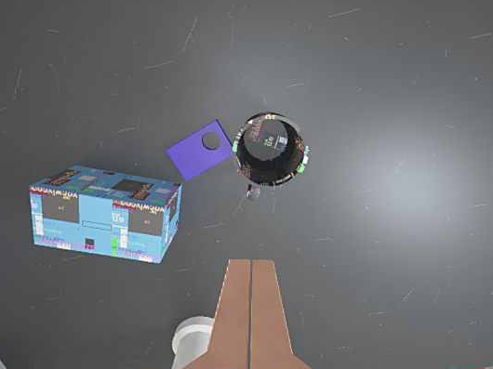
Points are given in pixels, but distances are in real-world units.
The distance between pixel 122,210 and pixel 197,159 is 11.0 centimetres.
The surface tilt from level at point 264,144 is 0°.
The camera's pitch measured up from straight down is 18°.
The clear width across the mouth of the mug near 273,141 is 6.6 centimetres.
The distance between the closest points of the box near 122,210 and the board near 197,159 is 1.0 centimetres.
